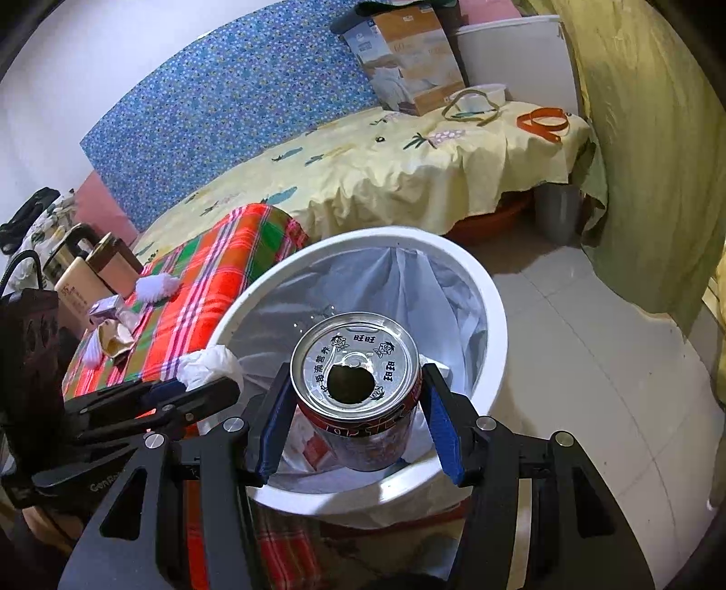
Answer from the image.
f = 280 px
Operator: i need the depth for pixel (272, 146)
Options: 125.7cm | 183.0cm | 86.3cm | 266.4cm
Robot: 125.7cm
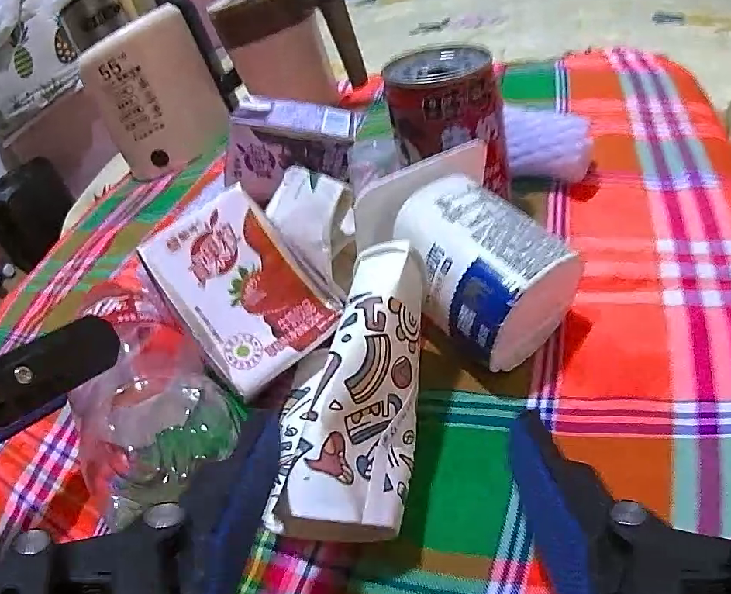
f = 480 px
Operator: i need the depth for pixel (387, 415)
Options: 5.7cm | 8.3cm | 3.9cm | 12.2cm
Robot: 12.2cm
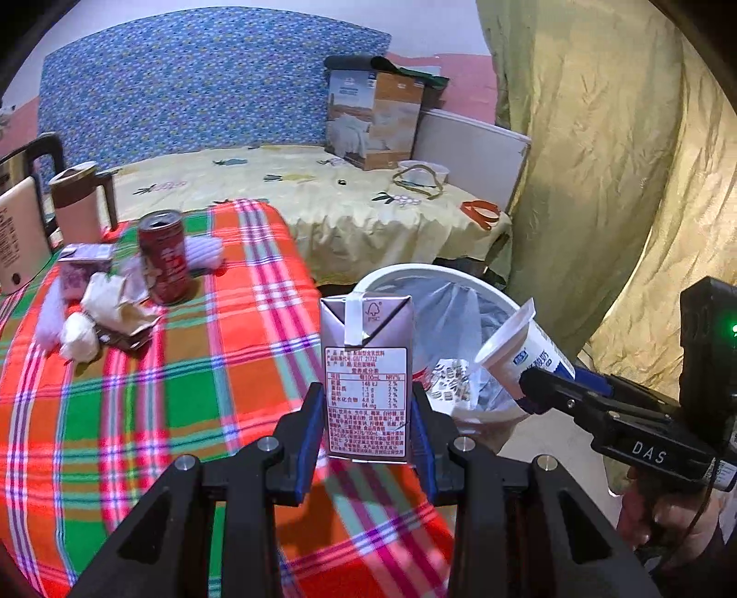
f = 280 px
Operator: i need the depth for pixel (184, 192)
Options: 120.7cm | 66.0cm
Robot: 66.0cm
